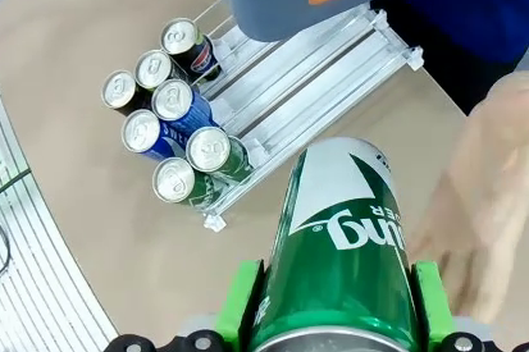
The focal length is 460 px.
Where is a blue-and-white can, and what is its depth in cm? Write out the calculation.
Pixel: (182, 108)
Endpoints: (171, 125), (197, 93)
Span in pixels = √((197 - 171)² + (125 - 93)²) = 41 px
True span ≈ 4.8 cm
Distance = focal length · true span / span in pixels = 460 · 4.8 / 41 = 53.9 cm
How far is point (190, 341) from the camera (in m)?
0.104
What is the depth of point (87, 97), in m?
0.689
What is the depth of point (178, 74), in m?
0.571
